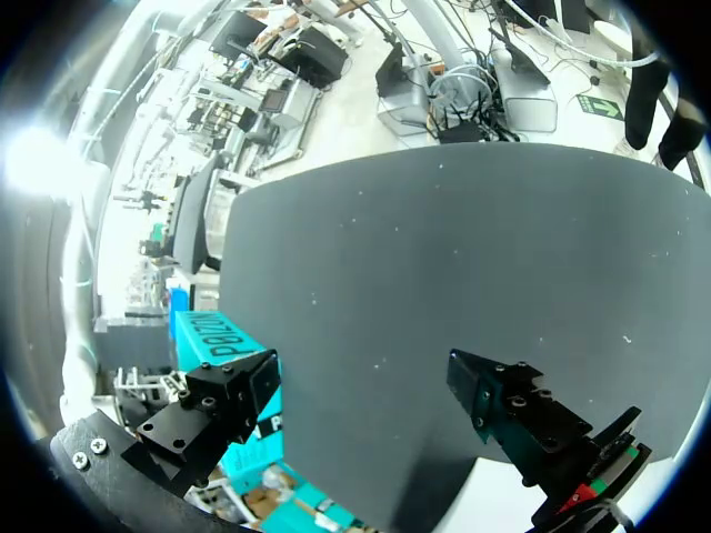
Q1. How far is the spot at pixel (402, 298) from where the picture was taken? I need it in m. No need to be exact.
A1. approximately 0.3 m

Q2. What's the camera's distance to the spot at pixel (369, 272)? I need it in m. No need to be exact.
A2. approximately 0.3 m

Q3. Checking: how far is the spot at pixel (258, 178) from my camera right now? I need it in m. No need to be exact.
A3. approximately 2.2 m

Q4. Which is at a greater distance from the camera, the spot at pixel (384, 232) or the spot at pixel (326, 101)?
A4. the spot at pixel (326, 101)

